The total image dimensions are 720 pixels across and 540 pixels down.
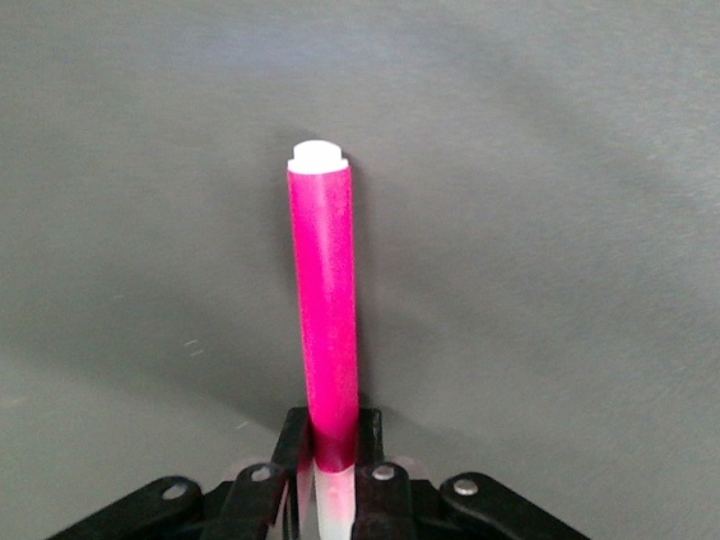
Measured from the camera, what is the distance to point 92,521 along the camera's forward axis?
0.101 meters

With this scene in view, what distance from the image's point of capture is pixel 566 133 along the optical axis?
0.399ft

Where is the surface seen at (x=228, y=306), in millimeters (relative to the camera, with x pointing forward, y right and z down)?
(156, -41, 11)

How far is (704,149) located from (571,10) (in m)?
0.047

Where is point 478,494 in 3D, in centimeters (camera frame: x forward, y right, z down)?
(10.7, 2.6, 4.9)

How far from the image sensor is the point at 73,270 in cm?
16.0

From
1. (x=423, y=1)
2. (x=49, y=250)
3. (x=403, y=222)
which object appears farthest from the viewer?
(x=49, y=250)

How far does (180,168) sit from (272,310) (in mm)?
49

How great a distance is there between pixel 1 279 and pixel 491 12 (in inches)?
6.76

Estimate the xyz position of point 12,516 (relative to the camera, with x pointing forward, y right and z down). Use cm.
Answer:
(21.1, -14.9, 10.5)

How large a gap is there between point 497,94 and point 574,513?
0.453 feet

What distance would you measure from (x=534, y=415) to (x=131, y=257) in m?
0.135

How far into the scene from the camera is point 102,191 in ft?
0.485

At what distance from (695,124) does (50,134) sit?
0.173 metres

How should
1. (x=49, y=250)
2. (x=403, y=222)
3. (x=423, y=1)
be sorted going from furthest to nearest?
(x=49, y=250) → (x=403, y=222) → (x=423, y=1)

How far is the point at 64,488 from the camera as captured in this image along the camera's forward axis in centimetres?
19.9

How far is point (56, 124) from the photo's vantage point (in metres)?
0.142

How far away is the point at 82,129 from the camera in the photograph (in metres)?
0.142

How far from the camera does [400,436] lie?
163 millimetres

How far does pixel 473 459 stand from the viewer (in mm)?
162

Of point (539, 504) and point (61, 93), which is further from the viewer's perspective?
point (539, 504)

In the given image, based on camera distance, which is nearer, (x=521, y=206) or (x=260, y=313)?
(x=521, y=206)

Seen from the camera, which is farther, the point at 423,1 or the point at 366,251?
the point at 366,251
